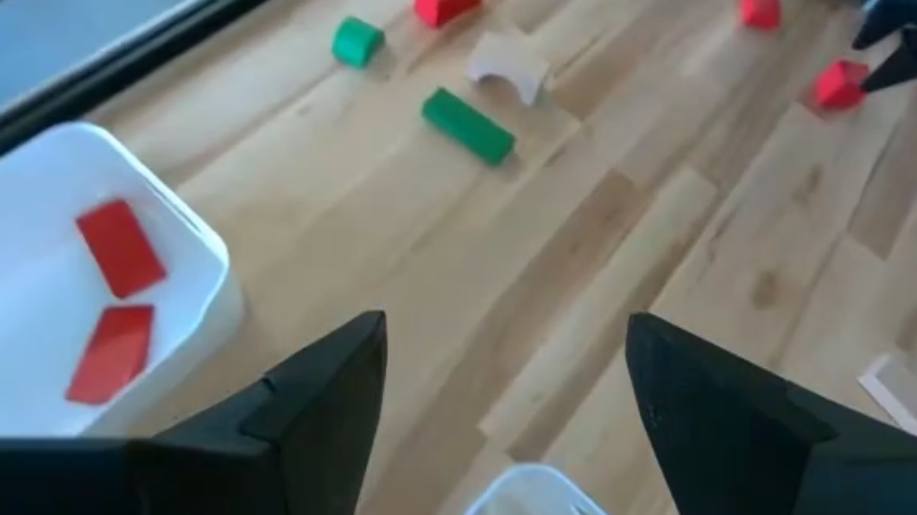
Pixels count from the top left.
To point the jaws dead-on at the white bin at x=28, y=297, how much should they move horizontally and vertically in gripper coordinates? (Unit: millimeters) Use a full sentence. In the end effector's frame, pointing the fingers straight at the white bin at x=28, y=297 calls for a shift of 288 mm to the left and 86 mm down.
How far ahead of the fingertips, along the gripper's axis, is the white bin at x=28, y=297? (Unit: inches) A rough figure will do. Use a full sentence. Projected onto the approach axis, the distance from the fingertips to the white bin at x=28, y=297 comes to 8 in.
